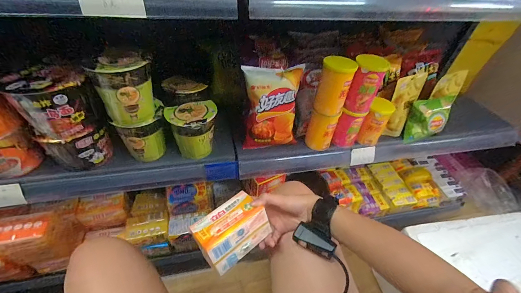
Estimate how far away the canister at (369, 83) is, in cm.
54.3
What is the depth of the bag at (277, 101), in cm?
56.9
